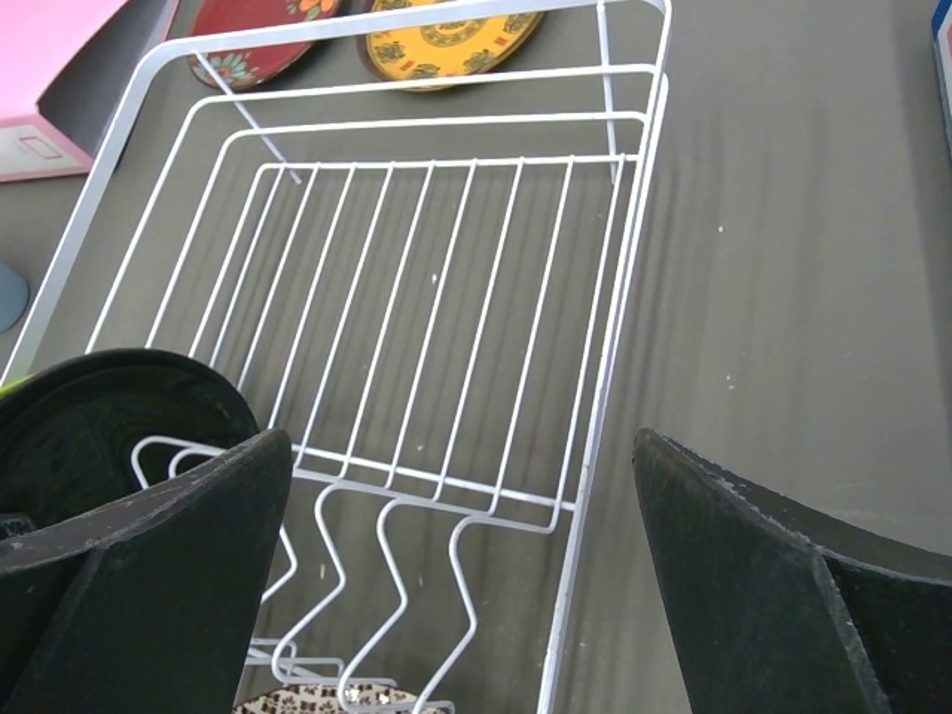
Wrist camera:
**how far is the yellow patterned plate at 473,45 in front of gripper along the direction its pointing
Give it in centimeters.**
36.0 centimeters

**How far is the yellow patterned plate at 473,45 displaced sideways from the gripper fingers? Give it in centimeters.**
Right: 0.3 centimeters

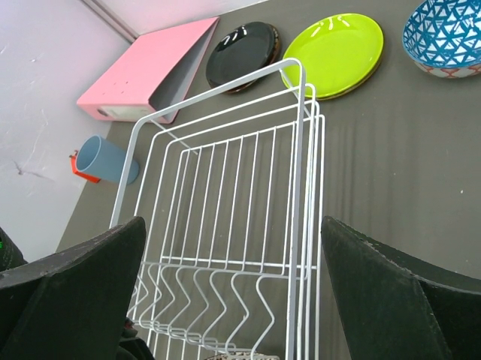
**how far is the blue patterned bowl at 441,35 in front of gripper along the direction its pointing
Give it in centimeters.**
29.1 centimeters

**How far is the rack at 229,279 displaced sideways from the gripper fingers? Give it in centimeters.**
Left: 1.1 centimeters

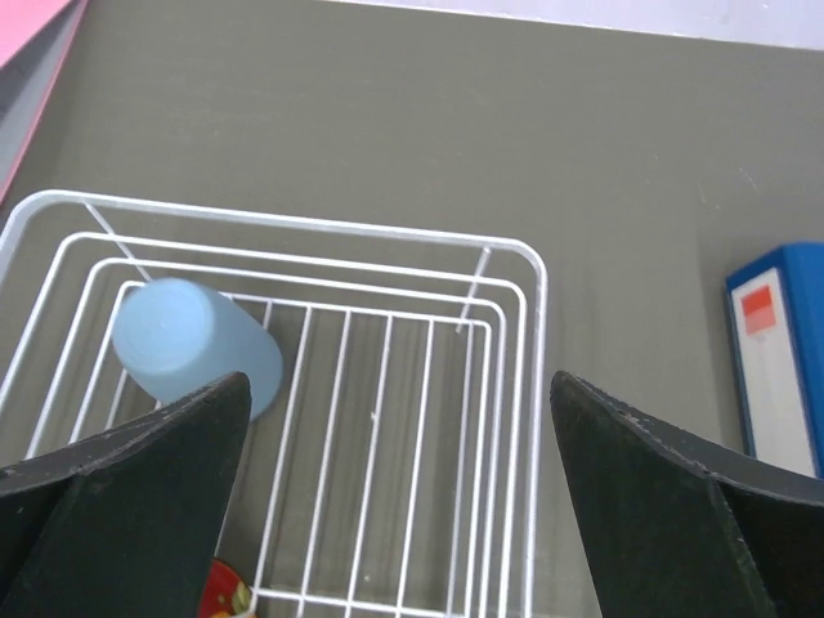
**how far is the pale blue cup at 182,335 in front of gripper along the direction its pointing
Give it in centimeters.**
7.3 centimeters

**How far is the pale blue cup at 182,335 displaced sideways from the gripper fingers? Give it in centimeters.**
Left: 11.1 centimeters

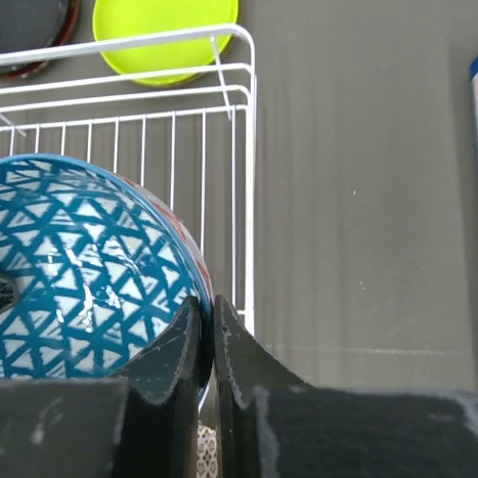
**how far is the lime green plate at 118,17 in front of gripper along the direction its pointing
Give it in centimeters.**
37.8 centimeters

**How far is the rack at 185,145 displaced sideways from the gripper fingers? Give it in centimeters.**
Left: 2.9 centimeters

